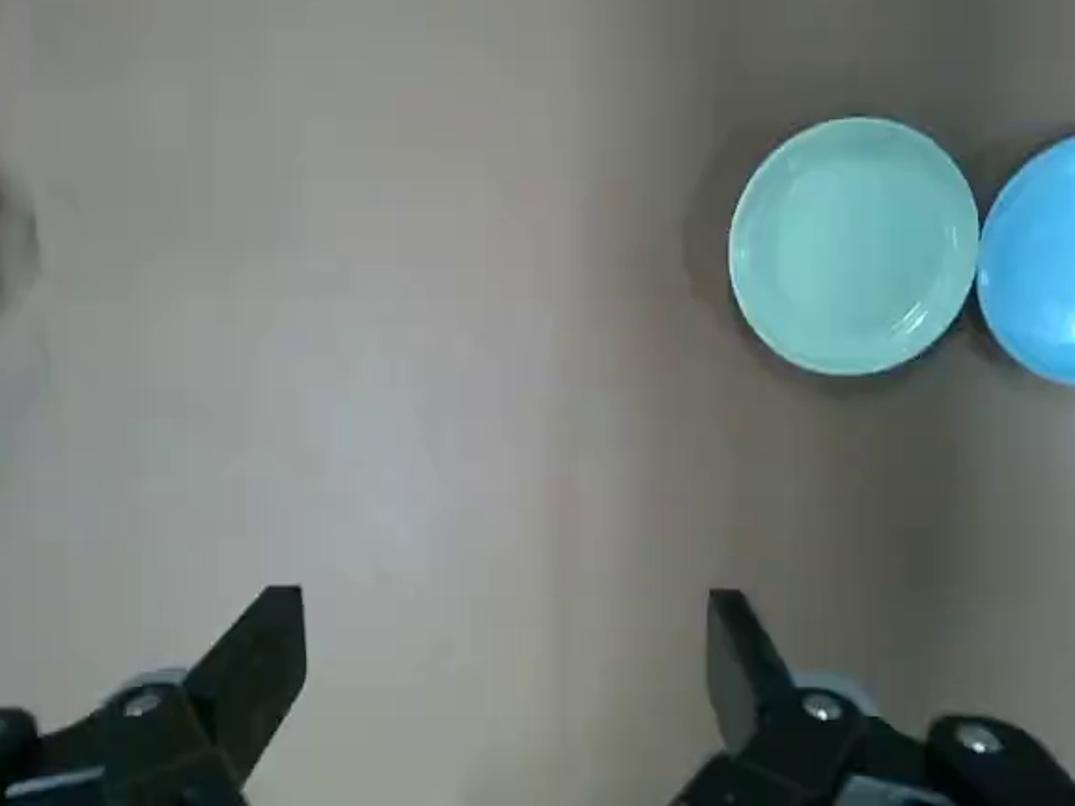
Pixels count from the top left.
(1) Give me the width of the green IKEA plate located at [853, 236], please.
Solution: ~19.4 cm
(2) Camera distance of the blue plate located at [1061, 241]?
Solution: ~56.9 cm
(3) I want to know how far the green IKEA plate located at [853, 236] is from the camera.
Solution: ~57.5 cm
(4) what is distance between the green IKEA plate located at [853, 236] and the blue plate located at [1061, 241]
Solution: ~16.3 cm
